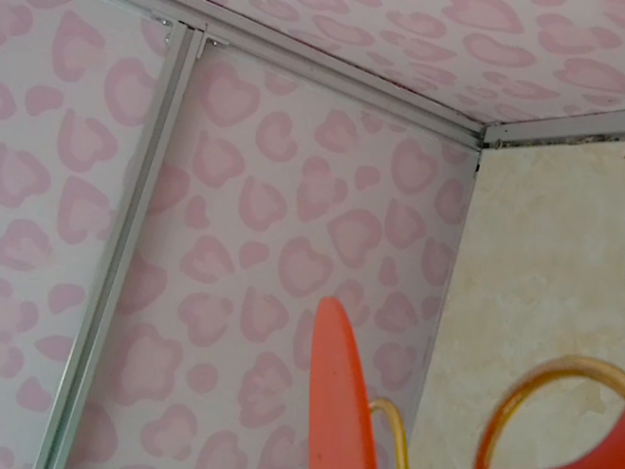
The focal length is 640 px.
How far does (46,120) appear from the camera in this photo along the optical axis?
71.7 cm

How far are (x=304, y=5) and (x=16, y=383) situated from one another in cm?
49.0

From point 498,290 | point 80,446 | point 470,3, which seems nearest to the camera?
point 470,3

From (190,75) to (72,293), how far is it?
0.26 m

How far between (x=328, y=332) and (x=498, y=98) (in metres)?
0.64

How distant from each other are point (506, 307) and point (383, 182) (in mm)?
242

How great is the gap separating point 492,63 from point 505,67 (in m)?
0.01

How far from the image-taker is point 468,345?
0.73 meters

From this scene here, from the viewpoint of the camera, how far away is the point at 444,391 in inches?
29.64

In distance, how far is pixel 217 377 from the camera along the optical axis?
0.81 meters

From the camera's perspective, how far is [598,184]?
592 mm

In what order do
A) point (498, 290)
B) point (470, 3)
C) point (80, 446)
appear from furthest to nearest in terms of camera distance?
1. point (80, 446)
2. point (498, 290)
3. point (470, 3)

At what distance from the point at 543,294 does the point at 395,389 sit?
12.11 inches

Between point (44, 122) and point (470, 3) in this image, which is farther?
point (44, 122)

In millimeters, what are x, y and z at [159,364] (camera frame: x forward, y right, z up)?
(784, -173, -138)

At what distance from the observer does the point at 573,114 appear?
67.2cm

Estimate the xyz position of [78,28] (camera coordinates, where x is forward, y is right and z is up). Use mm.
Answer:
(714, -255, 215)

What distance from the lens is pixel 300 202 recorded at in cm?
81.4

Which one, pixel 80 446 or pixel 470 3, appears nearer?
pixel 470 3

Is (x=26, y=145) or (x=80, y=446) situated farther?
(x=80, y=446)

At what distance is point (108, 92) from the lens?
73.1 centimetres

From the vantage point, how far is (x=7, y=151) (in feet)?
2.33

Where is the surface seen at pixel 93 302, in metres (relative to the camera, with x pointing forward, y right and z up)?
(0.736, -0.235, -0.066)
